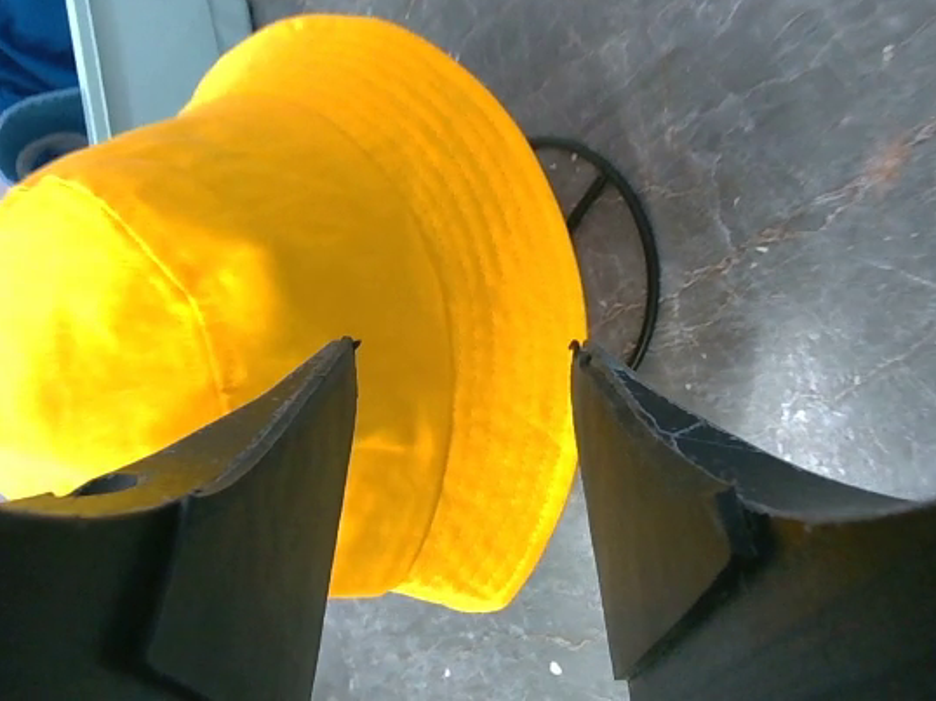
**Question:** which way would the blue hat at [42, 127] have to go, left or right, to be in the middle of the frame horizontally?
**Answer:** right

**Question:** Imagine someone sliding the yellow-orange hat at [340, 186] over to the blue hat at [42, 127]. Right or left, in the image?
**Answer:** left

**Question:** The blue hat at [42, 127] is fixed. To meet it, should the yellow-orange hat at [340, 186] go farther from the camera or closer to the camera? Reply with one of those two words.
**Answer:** farther

